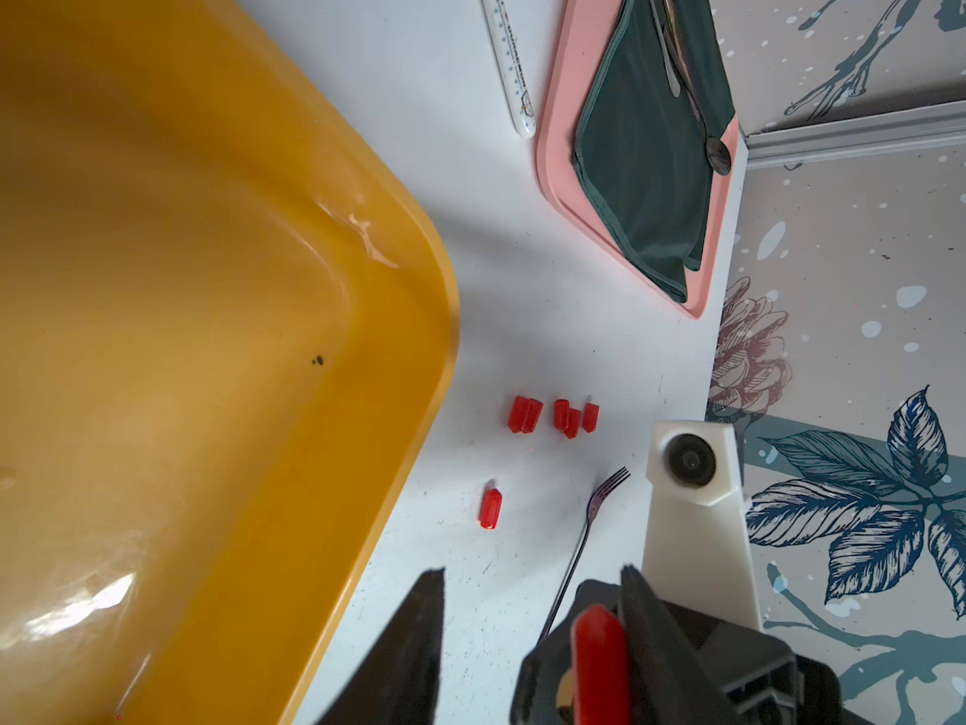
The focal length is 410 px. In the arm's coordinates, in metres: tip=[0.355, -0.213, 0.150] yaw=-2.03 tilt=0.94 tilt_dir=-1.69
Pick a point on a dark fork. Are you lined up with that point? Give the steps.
Dark fork: at (620, 474)
Spot straight below the gripper: (301, 448)
Offset right in the image ≈ 0.304 m
Offset up in the image ≈ -0.131 m
Image right, in the arm's axes = (cos(yaw), sin(yaw)) = (cos(-2.03), sin(-2.03)) = (-0.443, -0.896)
Image up, in the arm's axes = (-sin(yaw), cos(yaw)) = (0.896, -0.443)
Move = offset right × image right + offset up × image up = 0.304 × (-0.443, -0.896) + (-0.131) × (0.896, -0.443) = (-0.252, -0.214) m
Target = tip + move = (0.355, -0.213) + (-0.252, -0.214) = (0.103, -0.427) m
Distance to move = √((-0.252)² + (-0.214)²) = 0.331 m
Lined up (within 0.02 m)? 0.331 ≥ 0.02, so no
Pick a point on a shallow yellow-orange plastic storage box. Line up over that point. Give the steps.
Shallow yellow-orange plastic storage box: at (210, 293)
Spot straight below the gripper: (301, 448)
Offset right in the image ≈ -0.020 m
Offset up in the image ≈ 0.061 m
Image right, in the arm's axes = (cos(yaw), sin(yaw)) = (cos(-2.03), sin(-2.03)) = (-0.443, -0.896)
Image up, in the arm's axes = (-sin(yaw), cos(yaw)) = (0.896, -0.443)
Move = offset right × image right + offset up × image up = -0.020 × (-0.443, -0.896) + 0.061 × (0.896, -0.443) = (0.064, -0.009) m
Target = tip + move = (0.355, -0.213) + (0.064, -0.009) = (0.419, -0.222) m
Distance to move = √(0.064² + (-0.009)²) = 0.065 m
Already lined up (within 0.02 m)? 0.065 ≥ 0.02, so no
